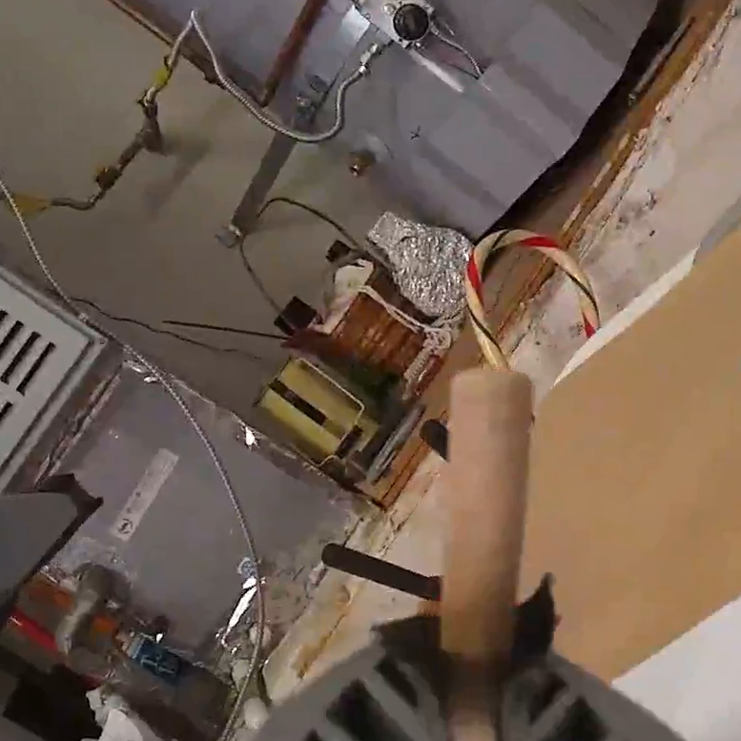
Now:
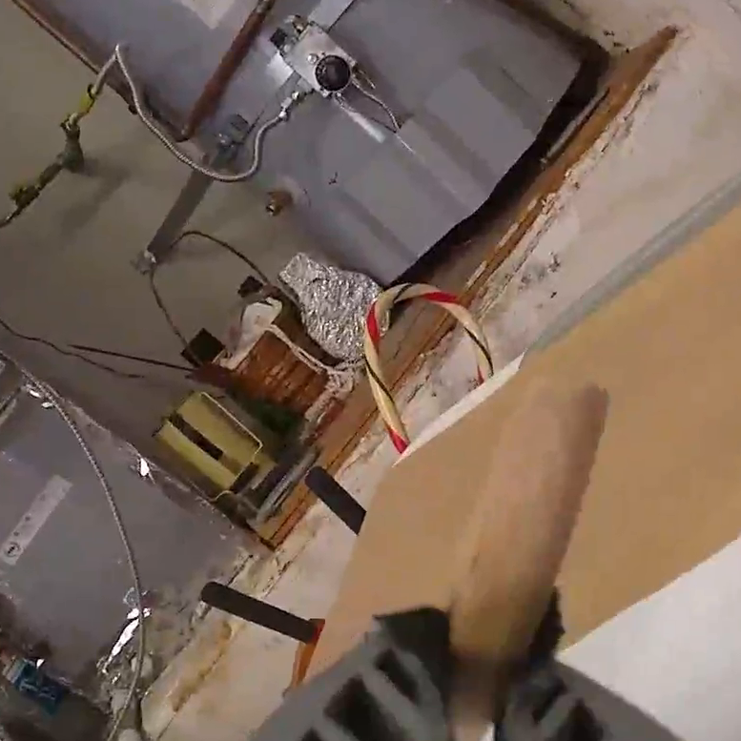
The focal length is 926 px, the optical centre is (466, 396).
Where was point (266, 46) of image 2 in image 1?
[340, 1]
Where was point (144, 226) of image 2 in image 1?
[226, 199]
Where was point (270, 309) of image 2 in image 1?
[361, 271]
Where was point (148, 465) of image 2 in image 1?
[253, 434]
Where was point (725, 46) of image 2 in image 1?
out of view
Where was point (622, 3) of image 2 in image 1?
out of view
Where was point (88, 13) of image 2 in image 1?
out of view
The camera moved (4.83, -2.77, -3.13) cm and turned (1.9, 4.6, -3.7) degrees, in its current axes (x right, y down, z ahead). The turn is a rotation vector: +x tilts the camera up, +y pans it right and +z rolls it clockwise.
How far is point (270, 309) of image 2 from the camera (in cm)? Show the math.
In image 1: (361, 271)
Lens distortion: small
With the camera's turn undone = (361, 271) rotated by (-1.9, -4.6, 3.7) degrees = (293, 292)
Shift in x = 293 − 270 = 23 px
Pixels from centre = 293 − 466 = -173 px
Depth = (focal length × move right − pixels from centre × move ahead) ÷ shift = (926 × 4.83 − (-173) × (-3.13)) ÷ 23 = (4472.58 − 541.49) ÷ 23 = 3931.09 ÷ 23 = 170.9 cm
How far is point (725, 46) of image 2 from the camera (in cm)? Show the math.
In image 1: out of view, so can't triangulate
Depth by eye ≈ 161.6 cm
